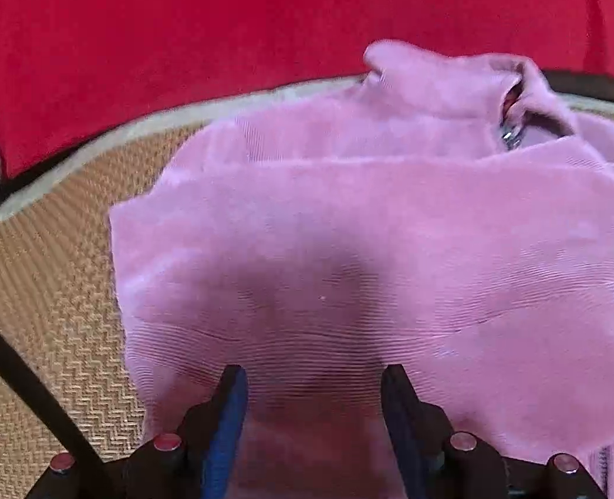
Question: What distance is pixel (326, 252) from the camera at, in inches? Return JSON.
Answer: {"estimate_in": 5.9}

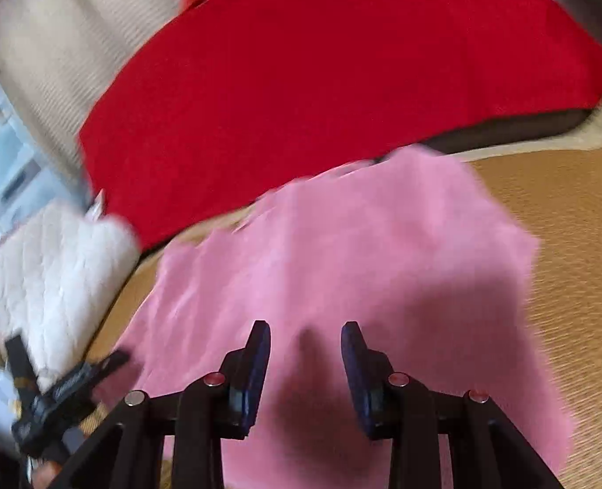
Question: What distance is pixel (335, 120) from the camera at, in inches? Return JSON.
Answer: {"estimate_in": 14.6}

